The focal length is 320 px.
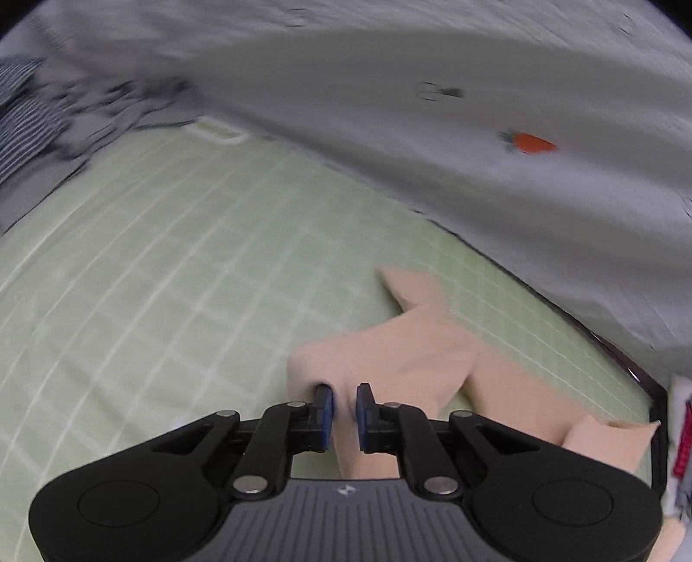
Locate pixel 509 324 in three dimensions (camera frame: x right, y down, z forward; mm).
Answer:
(223, 10, 398)

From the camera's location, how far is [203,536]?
0.043m

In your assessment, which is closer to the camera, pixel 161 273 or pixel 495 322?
pixel 161 273

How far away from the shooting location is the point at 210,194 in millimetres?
323

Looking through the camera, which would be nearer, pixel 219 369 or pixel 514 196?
pixel 219 369

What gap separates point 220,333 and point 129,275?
104 mm

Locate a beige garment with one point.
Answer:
(414,359)

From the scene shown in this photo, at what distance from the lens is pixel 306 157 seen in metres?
0.408

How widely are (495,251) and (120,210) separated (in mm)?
488

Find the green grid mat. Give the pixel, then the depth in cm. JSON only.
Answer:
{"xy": [165, 268], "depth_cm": 25.8}

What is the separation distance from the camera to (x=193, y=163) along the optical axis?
339 mm

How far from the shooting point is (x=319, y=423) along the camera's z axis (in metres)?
0.099

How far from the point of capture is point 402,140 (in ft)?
1.184

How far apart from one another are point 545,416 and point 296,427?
33.9cm

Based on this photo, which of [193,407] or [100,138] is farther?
[100,138]

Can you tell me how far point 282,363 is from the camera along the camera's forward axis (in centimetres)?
25.6

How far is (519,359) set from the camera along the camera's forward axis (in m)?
0.371

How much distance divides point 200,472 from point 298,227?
1.023 feet

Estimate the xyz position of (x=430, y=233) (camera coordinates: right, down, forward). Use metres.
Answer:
(0.120, -0.116, 0.432)
